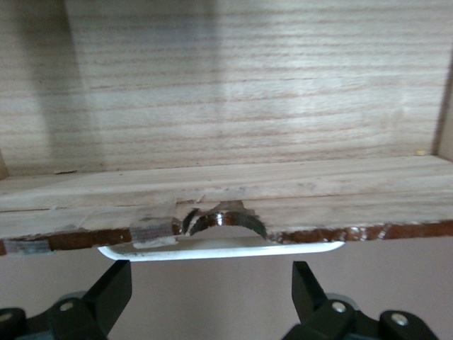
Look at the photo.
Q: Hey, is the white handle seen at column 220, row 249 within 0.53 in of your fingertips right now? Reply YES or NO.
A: NO
